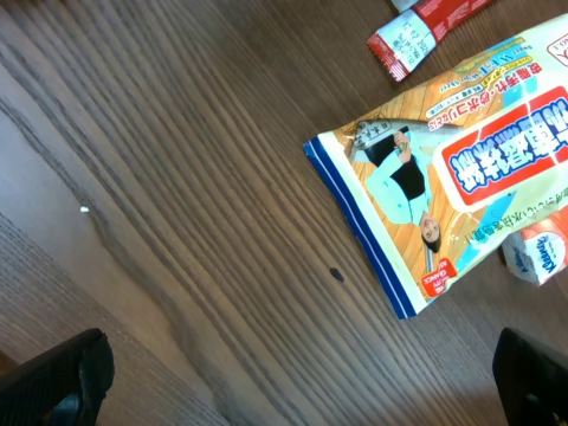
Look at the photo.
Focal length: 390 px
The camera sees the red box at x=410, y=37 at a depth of 23.5 centimeters.
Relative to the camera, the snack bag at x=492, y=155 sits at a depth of 23.7 centimeters.
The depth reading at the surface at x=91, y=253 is 24.4 centimeters.
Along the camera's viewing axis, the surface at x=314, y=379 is 28.4 centimeters out.
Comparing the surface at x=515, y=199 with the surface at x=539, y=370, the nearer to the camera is the surface at x=539, y=370.
